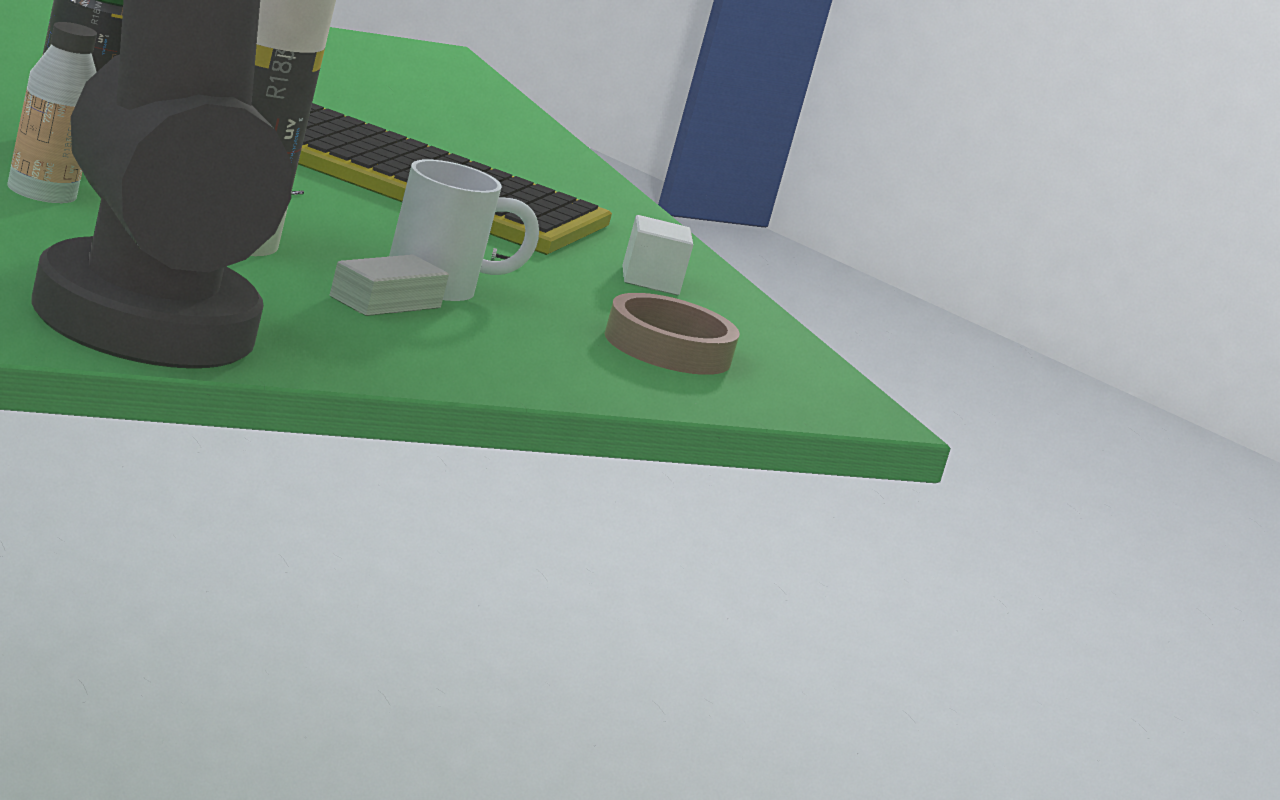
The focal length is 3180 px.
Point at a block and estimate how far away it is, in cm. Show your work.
Location: (389, 285)
Opposite edges: (331, 290), (447, 280)
Size in the image = √((447 − 331)² + (290 − 280)²) = 116 px
Real size ≈ 8.5 cm
Depth = focal length × real size / size in the image = 3180 × 8.5 / 116 = 233.0 cm
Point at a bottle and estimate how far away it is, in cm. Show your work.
Location: (49, 118)
Opposite edges: (40, 200), (75, 24)
Size in the image = √((75 − 40)² + (200 − 24)²) = 179 px
Real size ≈ 12.6 cm
Depth = focal length × real size / size in the image = 3180 × 12.6 / 179 = 223.8 cm
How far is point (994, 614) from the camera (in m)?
4.141
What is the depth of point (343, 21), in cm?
618.2
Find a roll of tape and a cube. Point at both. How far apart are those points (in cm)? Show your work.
Roll of tape: pixel (671, 333), depth ≈ 222.5 cm
Cube: pixel (657, 255), depth ≈ 238.8 cm
Difference across the image ≈ 6.3 cm
Depth difference = 238.8 − 222.5 = 16.3 cm
Straight-line distance = √(difference across the image² + depth difference²) = √(6.3² + 16.3²) = 17.5 cm
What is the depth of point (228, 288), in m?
2.033
